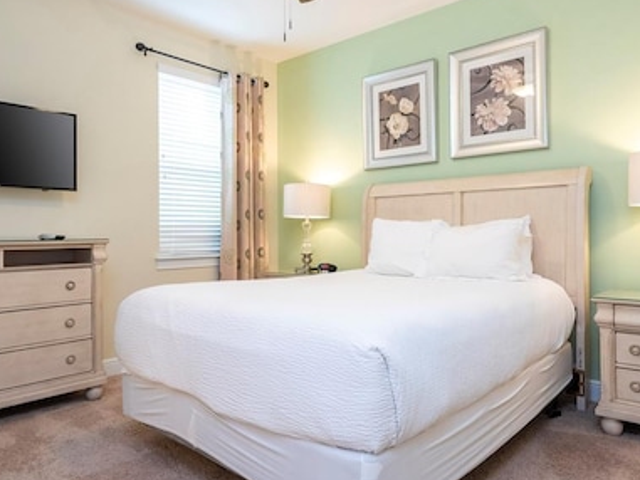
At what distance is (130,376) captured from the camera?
95.8 inches

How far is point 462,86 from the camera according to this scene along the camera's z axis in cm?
356

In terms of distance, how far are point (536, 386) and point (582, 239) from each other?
983mm

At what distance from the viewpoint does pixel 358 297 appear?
2141 mm

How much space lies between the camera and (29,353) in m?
2.83

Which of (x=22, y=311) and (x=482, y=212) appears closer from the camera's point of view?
(x=22, y=311)

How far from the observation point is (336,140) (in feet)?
14.3

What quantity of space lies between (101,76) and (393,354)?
10.2 ft

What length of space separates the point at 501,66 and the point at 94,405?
11.1 ft

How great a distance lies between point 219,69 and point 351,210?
166 cm

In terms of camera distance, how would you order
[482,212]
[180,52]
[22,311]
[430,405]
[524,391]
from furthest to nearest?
1. [180,52]
2. [482,212]
3. [22,311]
4. [524,391]
5. [430,405]

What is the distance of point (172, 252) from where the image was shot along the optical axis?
4.03 m

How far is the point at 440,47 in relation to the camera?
145 inches

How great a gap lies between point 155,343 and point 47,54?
228 centimetres

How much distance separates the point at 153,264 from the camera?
12.8ft

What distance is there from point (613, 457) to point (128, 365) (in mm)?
2260

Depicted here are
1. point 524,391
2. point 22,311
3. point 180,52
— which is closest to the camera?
point 524,391

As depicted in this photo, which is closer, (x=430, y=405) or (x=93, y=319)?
(x=430, y=405)

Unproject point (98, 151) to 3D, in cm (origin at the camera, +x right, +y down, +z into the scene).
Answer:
(-158, -63, 354)

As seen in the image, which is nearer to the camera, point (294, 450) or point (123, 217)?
point (294, 450)

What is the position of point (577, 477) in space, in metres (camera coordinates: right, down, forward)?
(1.07, 0.99, 2.14)

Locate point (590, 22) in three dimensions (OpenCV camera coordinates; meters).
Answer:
(1.64, -1.32, 3.05)

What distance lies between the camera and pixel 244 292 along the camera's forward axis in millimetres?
2237
